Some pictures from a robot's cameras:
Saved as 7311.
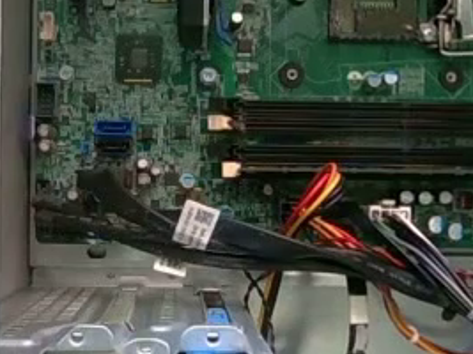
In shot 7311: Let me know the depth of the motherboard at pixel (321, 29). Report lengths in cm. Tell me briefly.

Close to 33.5 cm.

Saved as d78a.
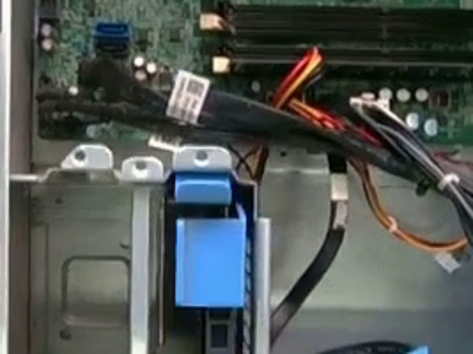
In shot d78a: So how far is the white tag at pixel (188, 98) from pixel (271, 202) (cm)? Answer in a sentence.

They're about 10.8 cm apart.

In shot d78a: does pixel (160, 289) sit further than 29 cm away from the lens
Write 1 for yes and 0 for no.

0

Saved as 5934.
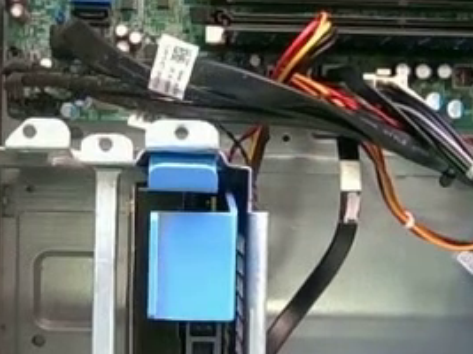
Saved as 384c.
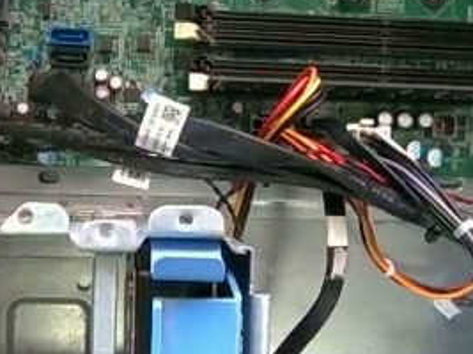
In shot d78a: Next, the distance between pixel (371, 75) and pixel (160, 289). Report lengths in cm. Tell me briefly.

18.6 cm or so.

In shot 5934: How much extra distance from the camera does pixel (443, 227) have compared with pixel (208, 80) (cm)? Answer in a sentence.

Depth difference is 9.6 cm.

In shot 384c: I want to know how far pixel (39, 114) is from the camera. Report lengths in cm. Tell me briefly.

26.6 cm, roughly.

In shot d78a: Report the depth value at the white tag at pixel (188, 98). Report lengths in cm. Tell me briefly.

Roughly 27.8 cm.

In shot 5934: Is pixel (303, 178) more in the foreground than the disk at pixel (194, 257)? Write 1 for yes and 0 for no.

0

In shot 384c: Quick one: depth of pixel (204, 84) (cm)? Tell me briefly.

Approximately 28.7 cm.

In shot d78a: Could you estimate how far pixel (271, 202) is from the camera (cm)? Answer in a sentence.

Its depth is about 36.9 cm.

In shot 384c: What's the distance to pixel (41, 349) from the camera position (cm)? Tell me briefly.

30.4 cm from the camera.

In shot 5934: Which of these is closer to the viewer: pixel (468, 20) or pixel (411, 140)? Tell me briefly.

Pixel (411, 140), by the look of it.

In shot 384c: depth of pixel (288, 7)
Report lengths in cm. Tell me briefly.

About 30.8 cm from the camera.

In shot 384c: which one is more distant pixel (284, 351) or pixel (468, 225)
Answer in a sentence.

That's pixel (284, 351).

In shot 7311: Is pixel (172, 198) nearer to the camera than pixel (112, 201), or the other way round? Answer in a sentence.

The nearer one is pixel (112, 201).

